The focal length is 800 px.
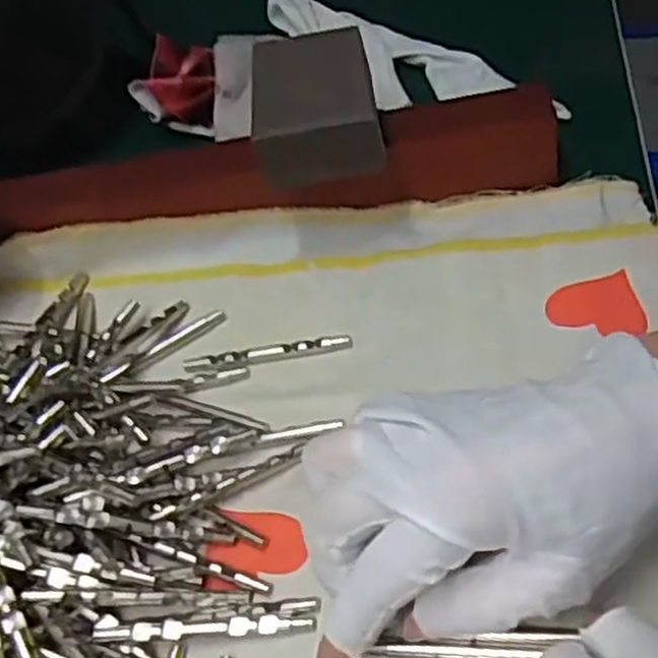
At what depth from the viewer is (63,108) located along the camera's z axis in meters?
0.477

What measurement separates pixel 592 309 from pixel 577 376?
8.5 cm

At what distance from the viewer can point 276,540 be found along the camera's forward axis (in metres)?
0.281

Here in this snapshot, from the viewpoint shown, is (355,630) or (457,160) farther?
(457,160)

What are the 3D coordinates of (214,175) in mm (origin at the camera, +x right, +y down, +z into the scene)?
(-47, -64, 370)

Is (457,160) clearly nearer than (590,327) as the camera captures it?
No

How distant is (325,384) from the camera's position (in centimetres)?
31.9

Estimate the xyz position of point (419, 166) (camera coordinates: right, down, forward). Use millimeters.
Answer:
(41, -70, 359)

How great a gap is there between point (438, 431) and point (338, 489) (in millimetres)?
37

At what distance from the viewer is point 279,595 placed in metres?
0.265

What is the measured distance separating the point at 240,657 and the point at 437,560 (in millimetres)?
85

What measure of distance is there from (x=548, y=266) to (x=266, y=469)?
0.478 feet

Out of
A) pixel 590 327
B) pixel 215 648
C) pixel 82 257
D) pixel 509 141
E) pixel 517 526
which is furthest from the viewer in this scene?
pixel 82 257

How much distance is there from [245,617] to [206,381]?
0.348 feet

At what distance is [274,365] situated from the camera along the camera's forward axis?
13.13 inches

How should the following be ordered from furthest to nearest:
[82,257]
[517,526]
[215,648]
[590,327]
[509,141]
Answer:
[82,257]
[509,141]
[590,327]
[215,648]
[517,526]

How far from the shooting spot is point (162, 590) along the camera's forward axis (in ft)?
0.873

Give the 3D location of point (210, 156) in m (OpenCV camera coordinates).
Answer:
(-0.049, -0.073, 0.375)

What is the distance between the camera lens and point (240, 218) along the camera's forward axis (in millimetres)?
377

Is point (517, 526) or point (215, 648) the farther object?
point (215, 648)

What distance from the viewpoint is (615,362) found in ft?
0.769

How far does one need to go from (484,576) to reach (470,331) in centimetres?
12.6

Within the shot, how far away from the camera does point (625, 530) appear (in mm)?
212
